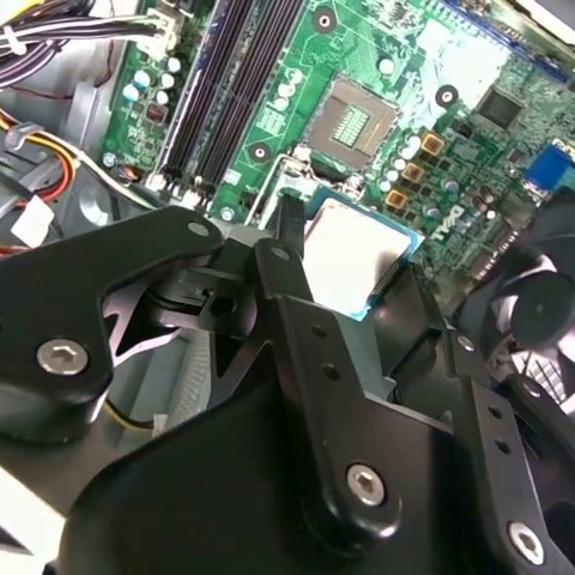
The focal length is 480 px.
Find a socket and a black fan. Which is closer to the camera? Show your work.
Socket: pixel (352, 116), depth ≈ 25.5 cm
Black fan: pixel (564, 319), depth ≈ 19.7 cm
Comparison: 19.7 < 25.5
Closer to the camera: black fan
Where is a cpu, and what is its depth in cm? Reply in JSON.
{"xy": [352, 248], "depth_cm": 14.8}
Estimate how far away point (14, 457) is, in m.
0.060
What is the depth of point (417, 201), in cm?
28.7
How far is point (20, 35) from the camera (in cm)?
17.9
